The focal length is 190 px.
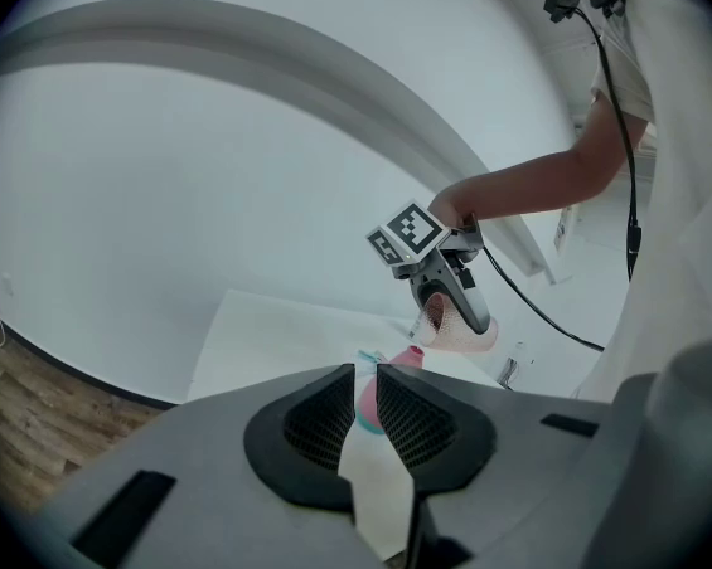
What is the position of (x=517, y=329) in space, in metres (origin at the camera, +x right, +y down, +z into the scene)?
(1.740, 0.513, 1.657)

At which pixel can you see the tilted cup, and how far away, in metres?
[463,329], 0.219 metres

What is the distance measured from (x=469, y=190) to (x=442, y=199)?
0.04m

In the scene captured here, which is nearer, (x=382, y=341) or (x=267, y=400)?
(x=267, y=400)

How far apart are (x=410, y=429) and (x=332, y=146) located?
672 millimetres

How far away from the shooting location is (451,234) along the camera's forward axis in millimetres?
223

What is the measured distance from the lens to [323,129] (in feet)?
1.58

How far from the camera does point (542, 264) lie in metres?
1.30

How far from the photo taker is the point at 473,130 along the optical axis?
1.625ft

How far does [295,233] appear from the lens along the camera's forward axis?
1.884 ft

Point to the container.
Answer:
(406, 358)

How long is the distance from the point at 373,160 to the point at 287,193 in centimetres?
31.0

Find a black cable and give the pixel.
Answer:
(534, 304)

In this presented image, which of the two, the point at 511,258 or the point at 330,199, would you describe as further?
the point at 511,258

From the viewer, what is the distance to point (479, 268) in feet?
3.34

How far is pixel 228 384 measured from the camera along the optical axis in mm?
253

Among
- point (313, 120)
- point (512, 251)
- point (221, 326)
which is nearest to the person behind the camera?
point (221, 326)

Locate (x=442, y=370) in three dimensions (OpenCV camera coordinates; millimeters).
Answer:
(263, 269, 528)

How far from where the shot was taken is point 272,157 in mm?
467
